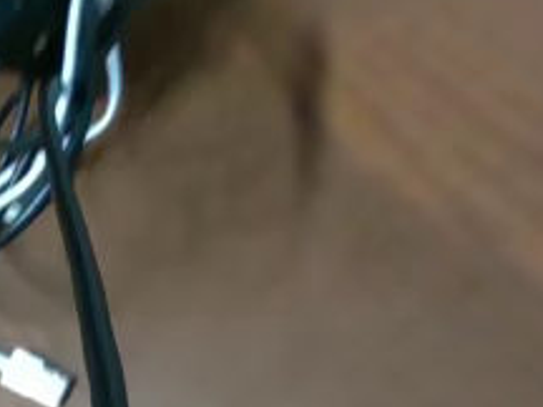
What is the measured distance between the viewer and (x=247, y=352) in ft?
1.030

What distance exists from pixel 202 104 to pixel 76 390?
0.136 m

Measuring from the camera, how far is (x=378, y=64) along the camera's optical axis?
1.192ft

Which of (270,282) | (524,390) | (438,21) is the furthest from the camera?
(438,21)

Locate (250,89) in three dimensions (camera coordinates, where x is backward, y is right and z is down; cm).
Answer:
(-36.4, -1.1, -5.0)

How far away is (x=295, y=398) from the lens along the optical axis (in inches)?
12.00

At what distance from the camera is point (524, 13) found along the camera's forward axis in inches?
14.42

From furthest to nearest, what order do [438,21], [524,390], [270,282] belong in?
1. [438,21]
2. [270,282]
3. [524,390]

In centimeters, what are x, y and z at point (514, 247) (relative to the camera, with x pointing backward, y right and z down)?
(-32.3, 8.6, 1.6)

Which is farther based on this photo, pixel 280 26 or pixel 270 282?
pixel 280 26

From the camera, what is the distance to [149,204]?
1.133ft

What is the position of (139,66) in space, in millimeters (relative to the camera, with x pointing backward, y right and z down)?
(-377, -62, -64)

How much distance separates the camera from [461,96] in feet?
1.156

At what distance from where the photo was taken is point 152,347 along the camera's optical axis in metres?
0.318

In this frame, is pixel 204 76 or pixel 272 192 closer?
pixel 272 192

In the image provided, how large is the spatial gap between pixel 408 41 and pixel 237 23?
7.5 cm

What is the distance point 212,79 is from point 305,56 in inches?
1.63

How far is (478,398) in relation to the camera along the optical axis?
30.0cm

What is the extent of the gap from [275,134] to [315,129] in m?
0.017

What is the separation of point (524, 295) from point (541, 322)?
0.011m

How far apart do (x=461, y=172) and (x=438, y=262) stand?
39mm

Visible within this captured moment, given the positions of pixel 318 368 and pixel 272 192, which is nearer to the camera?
pixel 318 368

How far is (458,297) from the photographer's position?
12.46 inches
